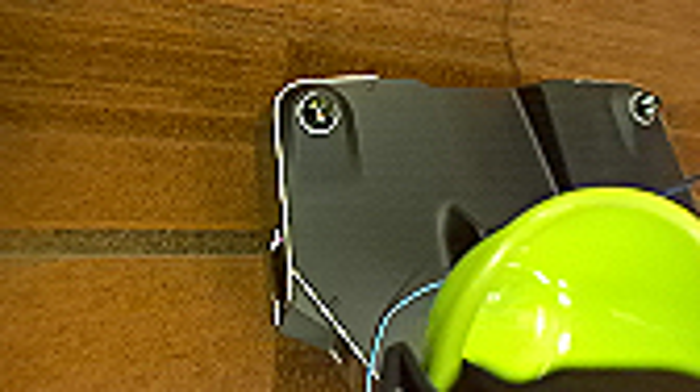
- Need depth of pixel (547, 127) from the camera. (Unit: inches)
- 22.7 inches
- Please report the distance between the lens and pixel (360, 285). (Unit: inches)
- 16.3 inches
- Estimate depth: pixel (497, 39). (Unit: inches)
- 37.1 inches
- Along the viewing direction, how far away is pixel (156, 148), in inches?
- 27.6 inches
- i need the depth for pixel (197, 89)
(Unit: inches)
- 29.0 inches
- How much distance separates the camera from pixel (260, 231), in inches?
- 28.2 inches
- Can you measure pixel (156, 148) to pixel (81, 294), in inches?
- 11.0 inches
- 16 inches: is pixel (81, 294) farther than that from the camera?
- yes
